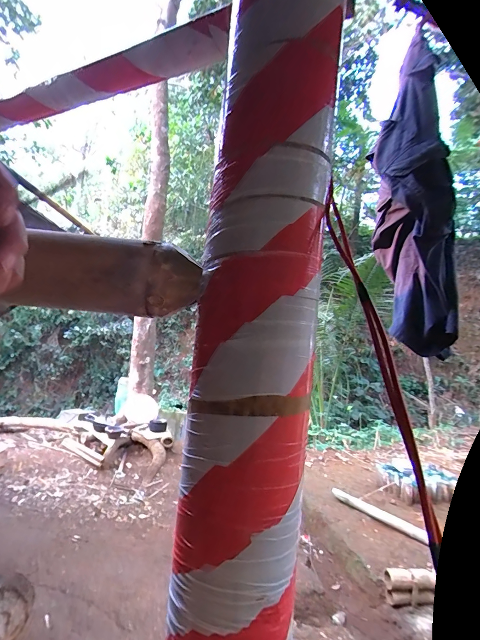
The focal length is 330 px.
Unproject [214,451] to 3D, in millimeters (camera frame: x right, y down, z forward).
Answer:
(-21, 109, 271)

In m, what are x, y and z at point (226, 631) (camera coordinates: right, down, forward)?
(-0.010, 0.241, 0.253)

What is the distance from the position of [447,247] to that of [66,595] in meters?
2.230

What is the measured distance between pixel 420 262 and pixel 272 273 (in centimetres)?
74.6

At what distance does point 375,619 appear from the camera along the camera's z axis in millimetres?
1842

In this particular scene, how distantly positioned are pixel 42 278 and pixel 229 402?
197 millimetres

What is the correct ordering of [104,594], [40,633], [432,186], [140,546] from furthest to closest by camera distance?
[140,546] → [104,594] → [40,633] → [432,186]

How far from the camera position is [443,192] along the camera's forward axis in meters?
0.743

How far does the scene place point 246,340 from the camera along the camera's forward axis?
27.1 centimetres

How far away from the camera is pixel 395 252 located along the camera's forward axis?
95.9 centimetres

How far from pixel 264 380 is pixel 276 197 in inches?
6.07

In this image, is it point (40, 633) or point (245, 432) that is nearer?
point (245, 432)

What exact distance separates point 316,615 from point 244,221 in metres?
2.273

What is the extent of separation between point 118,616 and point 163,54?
7.001 ft

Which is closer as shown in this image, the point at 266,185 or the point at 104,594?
the point at 266,185

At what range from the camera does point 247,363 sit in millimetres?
270

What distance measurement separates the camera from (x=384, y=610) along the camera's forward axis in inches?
73.07

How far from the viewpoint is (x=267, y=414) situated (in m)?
0.267

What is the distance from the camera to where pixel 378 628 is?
1793 mm

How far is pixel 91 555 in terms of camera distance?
2044 millimetres

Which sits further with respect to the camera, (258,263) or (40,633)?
(40,633)

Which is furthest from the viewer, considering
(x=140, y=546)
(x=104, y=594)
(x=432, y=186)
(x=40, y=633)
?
(x=140, y=546)

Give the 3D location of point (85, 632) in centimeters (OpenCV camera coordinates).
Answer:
(-67.5, 136.9, 143.3)
